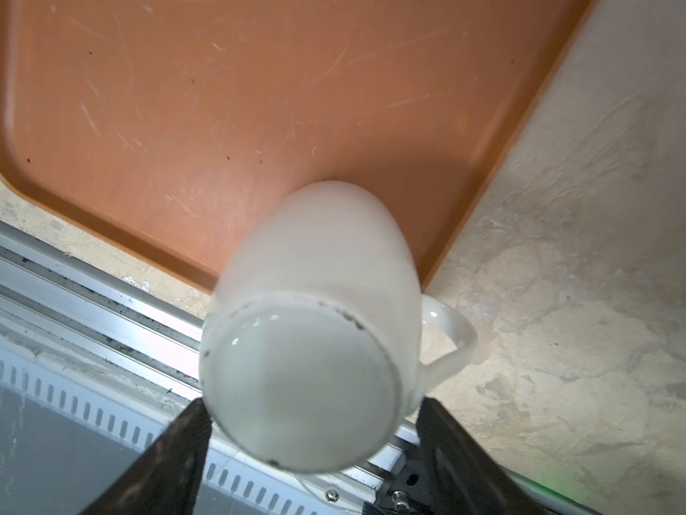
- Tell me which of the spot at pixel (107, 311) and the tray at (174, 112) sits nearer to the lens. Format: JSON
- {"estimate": "tray at (174, 112)"}
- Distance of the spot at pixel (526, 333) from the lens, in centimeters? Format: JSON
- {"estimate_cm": 18.0}
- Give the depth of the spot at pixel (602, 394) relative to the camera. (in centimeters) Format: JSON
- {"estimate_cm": 18.9}
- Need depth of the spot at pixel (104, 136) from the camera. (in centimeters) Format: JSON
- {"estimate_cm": 15.4}
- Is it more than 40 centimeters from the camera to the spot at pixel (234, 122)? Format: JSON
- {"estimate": false}
